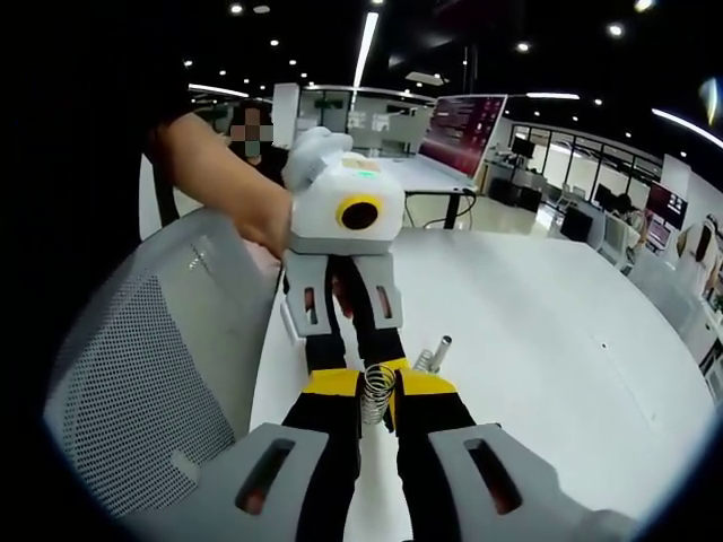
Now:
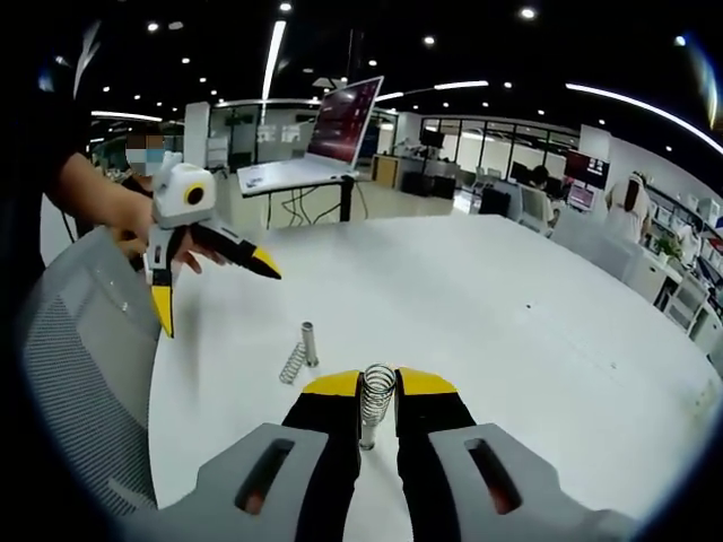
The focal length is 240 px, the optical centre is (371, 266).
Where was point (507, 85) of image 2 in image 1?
[598, 102]
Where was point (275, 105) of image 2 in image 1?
[366, 93]
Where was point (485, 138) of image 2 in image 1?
[573, 153]
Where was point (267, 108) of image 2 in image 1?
[357, 96]
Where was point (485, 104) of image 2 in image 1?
[574, 118]
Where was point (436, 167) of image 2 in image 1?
[524, 177]
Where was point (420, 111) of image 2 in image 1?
[511, 116]
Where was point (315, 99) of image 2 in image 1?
[407, 92]
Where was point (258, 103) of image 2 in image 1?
[349, 90]
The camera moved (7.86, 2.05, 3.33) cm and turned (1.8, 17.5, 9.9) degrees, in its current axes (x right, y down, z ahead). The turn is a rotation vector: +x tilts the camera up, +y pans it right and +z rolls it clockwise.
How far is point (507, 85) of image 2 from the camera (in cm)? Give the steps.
In image 1: (598, 102)
Lens distortion: too large to triangulate
Depth: about 307.9 cm
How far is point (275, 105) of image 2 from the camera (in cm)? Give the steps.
In image 1: (366, 93)
Lens distortion: too large to triangulate
Depth: about 446.4 cm
